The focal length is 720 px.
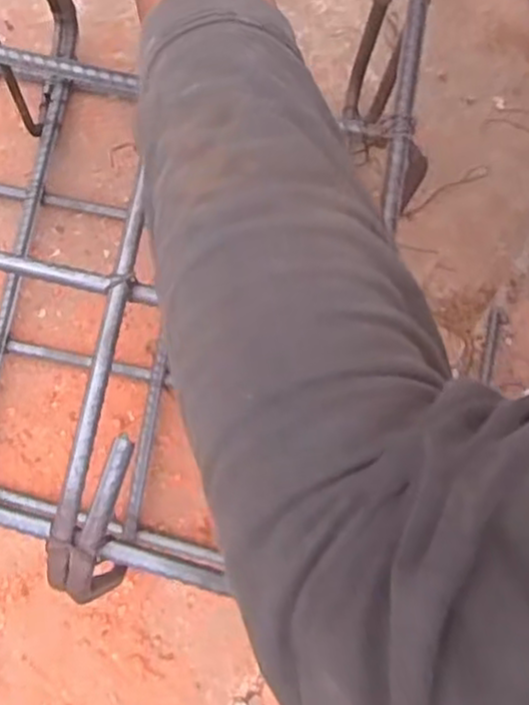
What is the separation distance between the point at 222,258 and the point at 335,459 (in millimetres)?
67

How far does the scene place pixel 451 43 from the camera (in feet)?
2.017

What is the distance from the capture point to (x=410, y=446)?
0.180m

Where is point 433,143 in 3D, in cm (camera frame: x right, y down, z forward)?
(13.3, -17.1, 59.6)

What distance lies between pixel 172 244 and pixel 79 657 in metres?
0.370

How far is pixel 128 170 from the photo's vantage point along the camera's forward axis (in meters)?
0.573

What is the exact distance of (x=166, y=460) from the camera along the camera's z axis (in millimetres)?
526

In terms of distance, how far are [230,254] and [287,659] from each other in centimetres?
10.4

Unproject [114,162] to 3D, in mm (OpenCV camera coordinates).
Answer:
(-124, -158, 572)

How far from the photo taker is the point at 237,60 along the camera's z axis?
240mm

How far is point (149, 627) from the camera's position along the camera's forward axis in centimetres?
50.1

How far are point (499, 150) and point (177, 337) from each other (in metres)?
0.460

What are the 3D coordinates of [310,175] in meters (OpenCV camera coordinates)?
(0.013, -0.056, 0.227)

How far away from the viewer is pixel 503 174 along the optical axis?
58.9 centimetres

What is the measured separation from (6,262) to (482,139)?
16.18 inches

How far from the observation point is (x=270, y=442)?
0.596 ft

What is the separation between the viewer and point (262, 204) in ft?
0.699
